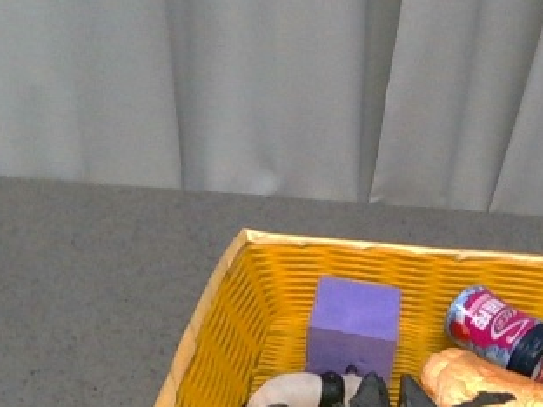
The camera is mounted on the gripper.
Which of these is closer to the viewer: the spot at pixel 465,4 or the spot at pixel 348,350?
spot at pixel 348,350

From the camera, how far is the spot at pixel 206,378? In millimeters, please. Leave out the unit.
434

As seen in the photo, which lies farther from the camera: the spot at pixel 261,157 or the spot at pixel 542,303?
spot at pixel 261,157

